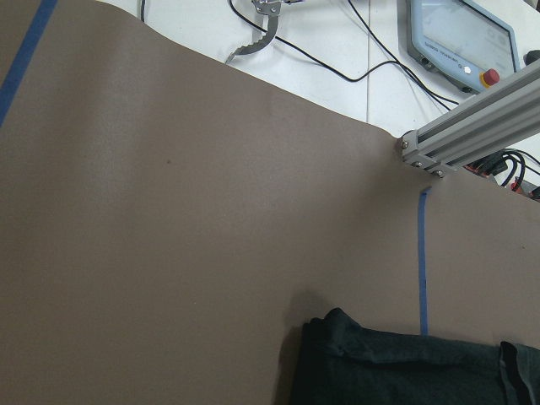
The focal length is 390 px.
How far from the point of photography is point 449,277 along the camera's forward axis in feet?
1.415

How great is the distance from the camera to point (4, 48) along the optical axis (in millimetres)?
286

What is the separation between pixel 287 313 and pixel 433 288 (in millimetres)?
180

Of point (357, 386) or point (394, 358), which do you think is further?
point (394, 358)

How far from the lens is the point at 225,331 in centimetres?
30.0

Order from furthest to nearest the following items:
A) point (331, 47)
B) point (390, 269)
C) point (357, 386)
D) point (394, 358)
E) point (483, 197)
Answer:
1. point (331, 47)
2. point (483, 197)
3. point (390, 269)
4. point (394, 358)
5. point (357, 386)

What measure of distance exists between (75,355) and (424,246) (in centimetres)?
34.6

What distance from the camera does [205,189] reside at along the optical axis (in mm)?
327

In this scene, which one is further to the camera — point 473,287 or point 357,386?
point 473,287

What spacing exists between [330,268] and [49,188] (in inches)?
9.35

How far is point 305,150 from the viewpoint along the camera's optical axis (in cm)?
38.9

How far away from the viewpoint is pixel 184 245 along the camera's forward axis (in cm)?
30.5

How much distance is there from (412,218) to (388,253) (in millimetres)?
59

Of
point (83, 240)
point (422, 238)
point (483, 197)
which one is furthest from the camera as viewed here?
point (483, 197)

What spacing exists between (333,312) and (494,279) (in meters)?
0.247

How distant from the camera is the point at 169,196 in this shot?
311mm

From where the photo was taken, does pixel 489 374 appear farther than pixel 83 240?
Yes

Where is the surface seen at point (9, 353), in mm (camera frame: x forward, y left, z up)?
(235, 157, -89)

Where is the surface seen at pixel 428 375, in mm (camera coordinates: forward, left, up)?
(370, -149, -161)

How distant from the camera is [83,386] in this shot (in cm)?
24.8

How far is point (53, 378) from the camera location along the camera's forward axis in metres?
0.241

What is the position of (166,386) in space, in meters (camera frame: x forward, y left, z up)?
(0.269, 0.071, -0.125)

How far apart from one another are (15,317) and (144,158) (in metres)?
0.140
